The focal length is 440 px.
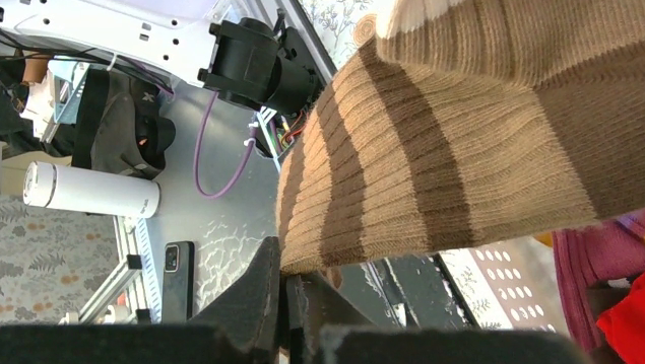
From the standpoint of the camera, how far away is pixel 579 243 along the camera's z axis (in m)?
0.306

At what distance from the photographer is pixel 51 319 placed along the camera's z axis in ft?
5.976

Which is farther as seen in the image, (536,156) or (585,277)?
(585,277)

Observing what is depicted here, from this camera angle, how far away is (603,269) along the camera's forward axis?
0.985 feet

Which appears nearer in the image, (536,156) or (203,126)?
(536,156)

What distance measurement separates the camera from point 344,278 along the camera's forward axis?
0.475 metres

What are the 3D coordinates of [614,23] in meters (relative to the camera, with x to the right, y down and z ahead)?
(0.058, -0.032, 0.092)

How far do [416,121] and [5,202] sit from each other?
2467 mm

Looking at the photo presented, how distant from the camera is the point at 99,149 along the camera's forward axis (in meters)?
0.811

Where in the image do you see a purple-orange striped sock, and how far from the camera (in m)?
(605, 257), 0.299 m

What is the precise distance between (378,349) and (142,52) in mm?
442

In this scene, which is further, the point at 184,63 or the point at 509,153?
the point at 184,63

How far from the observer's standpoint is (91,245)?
210.6cm

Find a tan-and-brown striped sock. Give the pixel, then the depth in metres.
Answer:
[443,145], 0.102 metres

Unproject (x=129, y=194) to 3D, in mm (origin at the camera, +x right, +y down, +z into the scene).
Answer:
(-334, 21, 732)

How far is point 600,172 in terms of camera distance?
0.095 meters

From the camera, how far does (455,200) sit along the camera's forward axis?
10.1 cm

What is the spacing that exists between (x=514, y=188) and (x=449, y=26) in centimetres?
3.7

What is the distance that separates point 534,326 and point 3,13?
51.6cm
